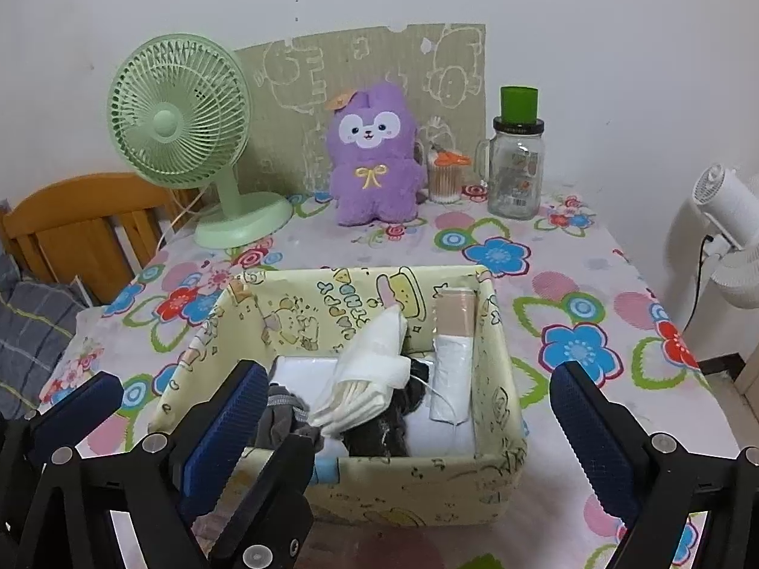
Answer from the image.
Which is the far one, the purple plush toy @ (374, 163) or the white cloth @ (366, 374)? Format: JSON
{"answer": "purple plush toy"}
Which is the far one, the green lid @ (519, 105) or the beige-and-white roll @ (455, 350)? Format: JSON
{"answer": "green lid"}
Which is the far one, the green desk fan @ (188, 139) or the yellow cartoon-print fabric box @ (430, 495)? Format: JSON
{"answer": "green desk fan"}
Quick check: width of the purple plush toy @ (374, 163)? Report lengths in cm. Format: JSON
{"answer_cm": 12.9}
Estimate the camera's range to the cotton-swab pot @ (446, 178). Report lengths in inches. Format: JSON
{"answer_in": 21.7}
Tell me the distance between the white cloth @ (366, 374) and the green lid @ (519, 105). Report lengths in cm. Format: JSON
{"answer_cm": 39.5}
